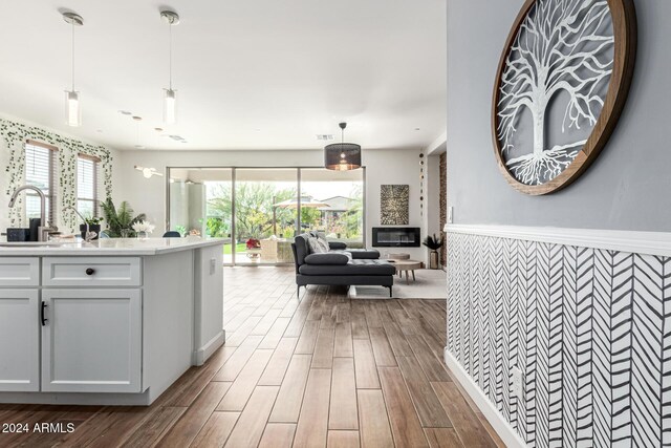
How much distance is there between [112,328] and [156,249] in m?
0.51

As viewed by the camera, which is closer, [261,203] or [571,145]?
[571,145]

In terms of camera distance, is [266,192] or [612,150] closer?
[612,150]

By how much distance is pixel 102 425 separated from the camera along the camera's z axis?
5.69 feet

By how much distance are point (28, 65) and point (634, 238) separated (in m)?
5.35

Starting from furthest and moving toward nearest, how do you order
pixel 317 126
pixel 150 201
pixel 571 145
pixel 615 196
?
pixel 150 201, pixel 317 126, pixel 571 145, pixel 615 196

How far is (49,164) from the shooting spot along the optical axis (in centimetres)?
625

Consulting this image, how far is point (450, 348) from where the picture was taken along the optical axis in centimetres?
249

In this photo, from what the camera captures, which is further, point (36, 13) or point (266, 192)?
point (266, 192)

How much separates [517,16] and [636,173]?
1.05 metres

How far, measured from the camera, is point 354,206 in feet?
26.7

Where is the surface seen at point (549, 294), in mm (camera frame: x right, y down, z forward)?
(820, 269, 1293)

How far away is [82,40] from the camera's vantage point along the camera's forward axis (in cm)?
319

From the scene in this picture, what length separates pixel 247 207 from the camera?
818 cm

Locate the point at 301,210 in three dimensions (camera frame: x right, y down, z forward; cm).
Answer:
(-82, -33, 814)

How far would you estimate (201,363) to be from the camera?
246 centimetres

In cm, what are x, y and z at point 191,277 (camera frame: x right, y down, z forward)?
(-105, 39, 246)

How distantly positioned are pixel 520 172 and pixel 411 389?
143 centimetres

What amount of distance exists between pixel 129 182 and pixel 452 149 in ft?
26.7

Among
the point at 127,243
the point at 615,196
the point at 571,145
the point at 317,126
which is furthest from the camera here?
the point at 317,126

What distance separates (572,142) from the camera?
1.19 meters

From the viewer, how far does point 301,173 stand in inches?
320

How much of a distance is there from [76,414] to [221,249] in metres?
1.45
